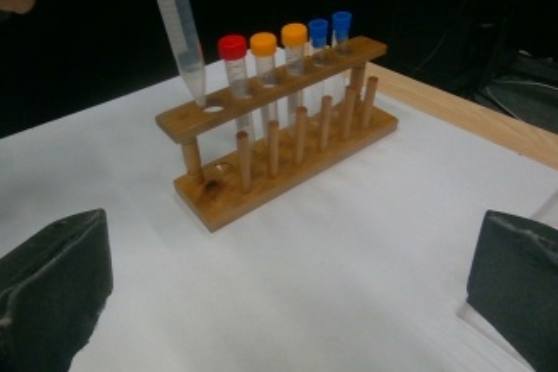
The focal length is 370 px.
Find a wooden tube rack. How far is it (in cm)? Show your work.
Position in the image: (225, 186)
Edge pixels: (186, 172), (373, 99)
Apparent size = √((373 - 186)² + (172 - 99)²) = 201 px
Real size ≈ 19.4 cm
Depth = focal length · real size / apparent size = 370 · 19.4 / 201 = 35.7 cm
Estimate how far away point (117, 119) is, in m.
0.457
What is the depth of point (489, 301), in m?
0.079
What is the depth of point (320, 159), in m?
0.352
